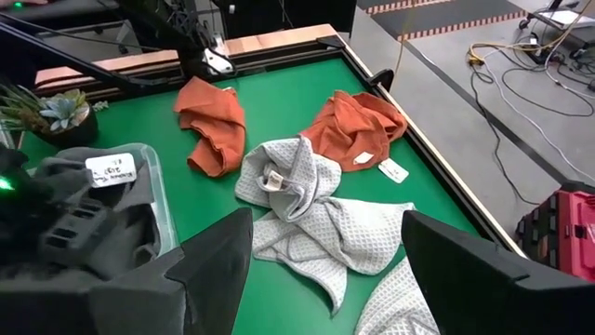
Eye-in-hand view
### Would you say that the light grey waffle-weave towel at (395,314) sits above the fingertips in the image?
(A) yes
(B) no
(B) no

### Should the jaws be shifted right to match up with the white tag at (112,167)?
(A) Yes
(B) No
(B) No

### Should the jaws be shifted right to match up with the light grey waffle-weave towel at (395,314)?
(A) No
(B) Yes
(B) Yes

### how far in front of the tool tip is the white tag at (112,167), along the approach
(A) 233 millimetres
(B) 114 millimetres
(A) 233 millimetres

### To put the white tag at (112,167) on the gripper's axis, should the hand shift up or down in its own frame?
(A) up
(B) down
(B) down

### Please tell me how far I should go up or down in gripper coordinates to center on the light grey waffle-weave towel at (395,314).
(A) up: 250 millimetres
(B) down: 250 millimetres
(B) down: 250 millimetres

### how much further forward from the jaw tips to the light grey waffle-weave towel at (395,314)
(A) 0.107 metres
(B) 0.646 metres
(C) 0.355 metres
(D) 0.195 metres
(D) 0.195 metres

